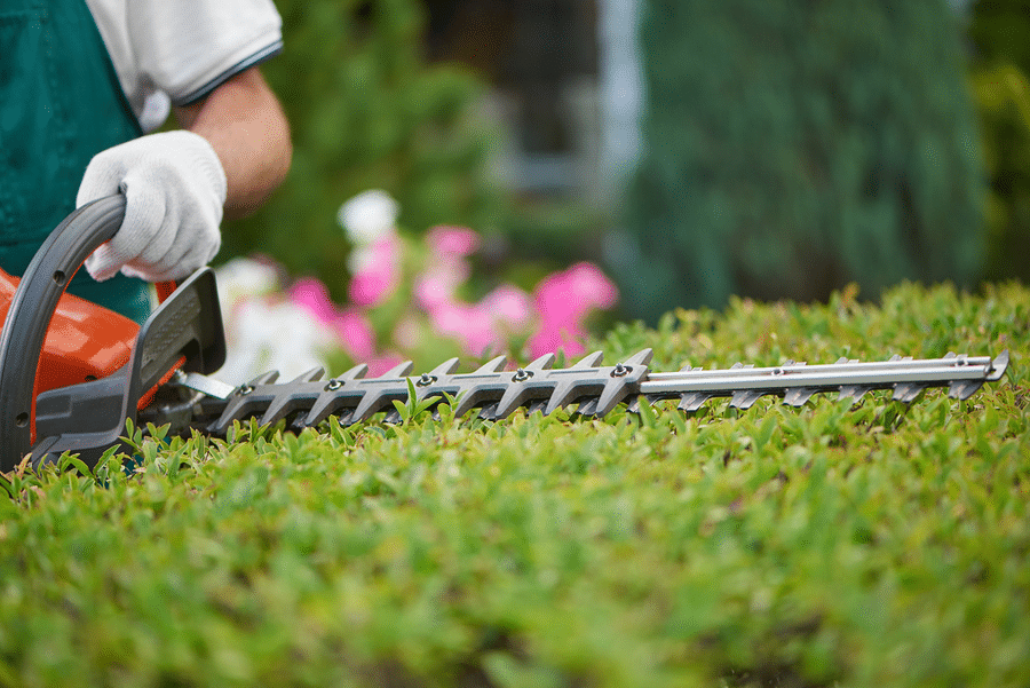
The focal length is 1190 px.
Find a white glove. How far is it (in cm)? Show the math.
Location: (158, 205)
Edge pixels: (140, 277), (177, 132)
Span in pixels = sqrt((177 - 140)^2 + (277 - 132)^2) = 150 px
Real span ≈ 10.9 cm
Depth = focal length * real span / span in pixels = 1190 * 10.9 / 150 = 86.5 cm
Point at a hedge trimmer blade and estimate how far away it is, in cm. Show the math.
Location: (552, 390)
Edge pixels: (140, 418), (1005, 363)
Span in pixels = sqrt((1005 - 140)^2 + (418 - 363)^2) = 867 px
Real span ≈ 57.9 cm
Depth = focal length * real span / span in pixels = 1190 * 57.9 / 867 = 79.5 cm
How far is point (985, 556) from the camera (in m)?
0.59
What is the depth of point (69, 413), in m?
0.79
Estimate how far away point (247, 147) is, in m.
0.97
